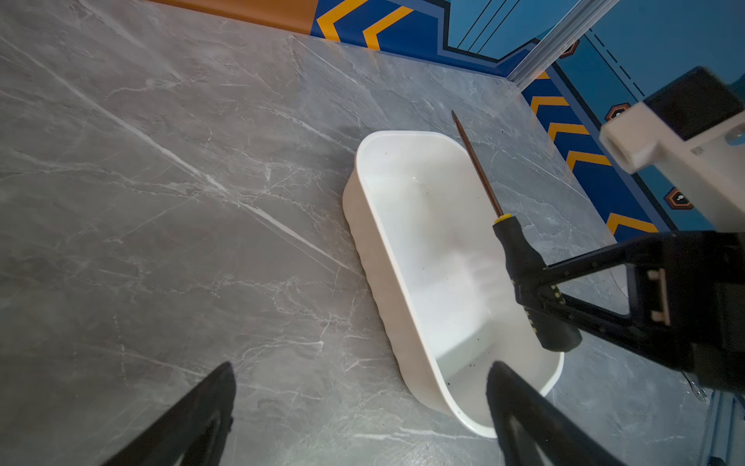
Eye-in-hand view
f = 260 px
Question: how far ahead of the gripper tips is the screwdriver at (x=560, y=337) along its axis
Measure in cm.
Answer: 6.8cm in the pointing direction.

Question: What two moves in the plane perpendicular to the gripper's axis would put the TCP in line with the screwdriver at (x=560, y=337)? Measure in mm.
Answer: It's 137mm right and 57mm down in the gripper's frame.

